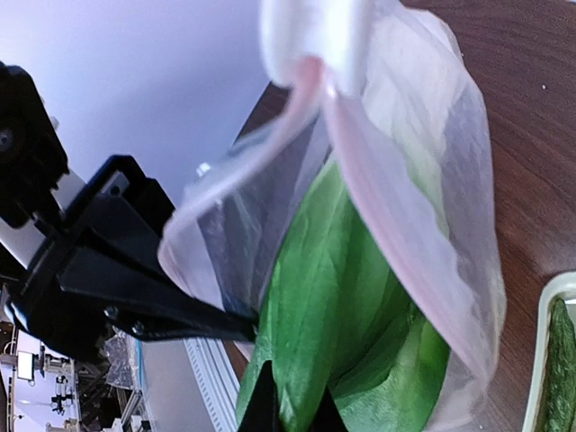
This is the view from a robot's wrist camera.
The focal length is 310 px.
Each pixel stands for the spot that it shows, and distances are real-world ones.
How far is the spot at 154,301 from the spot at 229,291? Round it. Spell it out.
Three centimetres.
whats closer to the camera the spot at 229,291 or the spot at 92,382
The spot at 229,291.
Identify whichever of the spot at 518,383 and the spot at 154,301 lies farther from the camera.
The spot at 518,383.
